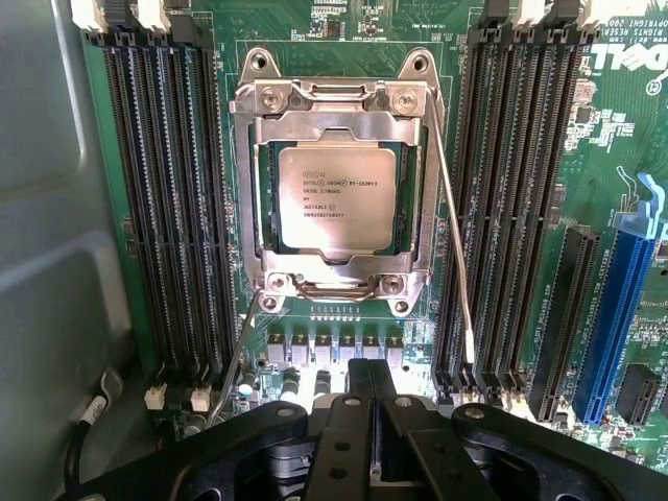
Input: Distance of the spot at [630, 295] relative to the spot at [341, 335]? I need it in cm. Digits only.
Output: 11.6
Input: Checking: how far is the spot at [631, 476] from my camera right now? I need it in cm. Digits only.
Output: 7.5
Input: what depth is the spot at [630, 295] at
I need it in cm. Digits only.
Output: 15.9
